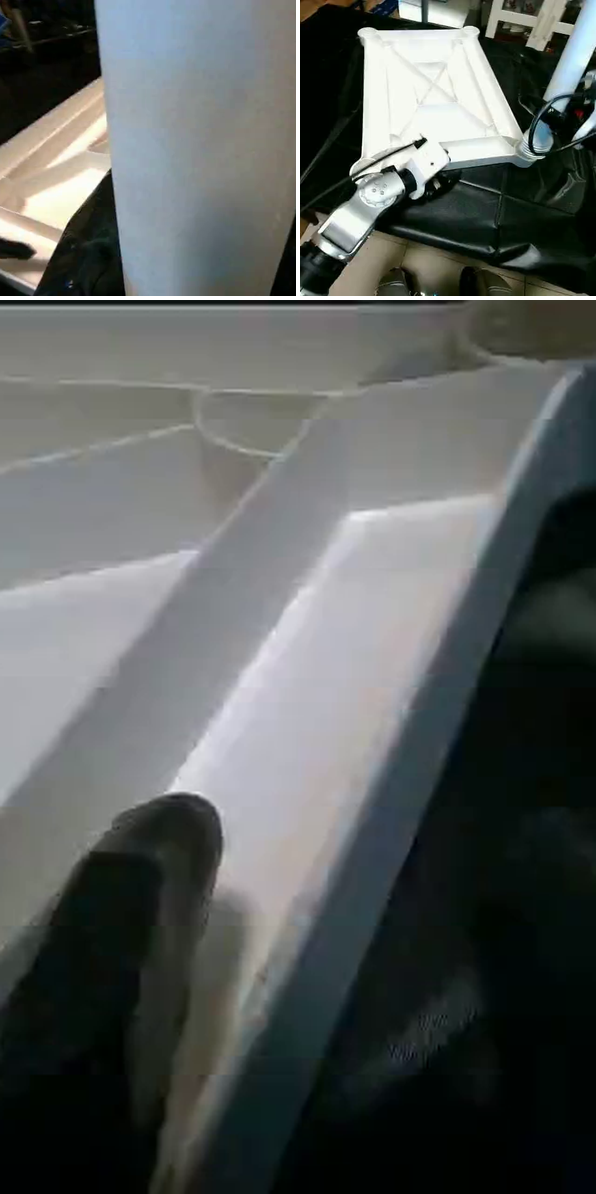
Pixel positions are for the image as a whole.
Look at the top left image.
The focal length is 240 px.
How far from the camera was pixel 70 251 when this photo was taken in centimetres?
6.4

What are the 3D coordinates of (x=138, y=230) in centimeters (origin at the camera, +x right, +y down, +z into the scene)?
(-0.2, 2.1, 6.1)

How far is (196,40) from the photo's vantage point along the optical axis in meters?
0.041

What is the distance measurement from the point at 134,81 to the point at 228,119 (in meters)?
0.020

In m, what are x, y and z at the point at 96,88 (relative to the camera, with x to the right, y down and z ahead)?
(-0.117, -0.136, 0.563)

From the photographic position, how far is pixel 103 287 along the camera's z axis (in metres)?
0.065

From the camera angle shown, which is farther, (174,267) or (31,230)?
(31,230)

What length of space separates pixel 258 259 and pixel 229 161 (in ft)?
0.101

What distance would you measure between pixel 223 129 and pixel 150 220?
2.8cm

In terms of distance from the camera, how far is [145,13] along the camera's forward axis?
0.042 meters

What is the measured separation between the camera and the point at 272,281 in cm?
6.6

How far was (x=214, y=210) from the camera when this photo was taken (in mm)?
52

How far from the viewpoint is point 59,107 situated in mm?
494

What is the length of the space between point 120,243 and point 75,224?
14 millimetres

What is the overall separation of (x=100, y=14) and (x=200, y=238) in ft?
0.176

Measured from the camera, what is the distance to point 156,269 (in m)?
0.064

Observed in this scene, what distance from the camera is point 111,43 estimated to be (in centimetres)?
4.9

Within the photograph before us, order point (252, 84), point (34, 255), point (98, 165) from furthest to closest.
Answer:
1. point (98, 165)
2. point (34, 255)
3. point (252, 84)

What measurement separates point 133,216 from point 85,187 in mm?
279

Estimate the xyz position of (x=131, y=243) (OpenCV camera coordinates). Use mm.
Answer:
(-4, 26, 65)

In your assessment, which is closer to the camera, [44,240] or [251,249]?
[251,249]

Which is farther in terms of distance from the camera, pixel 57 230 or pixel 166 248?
pixel 57 230

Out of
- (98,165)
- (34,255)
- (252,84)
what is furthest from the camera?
(98,165)
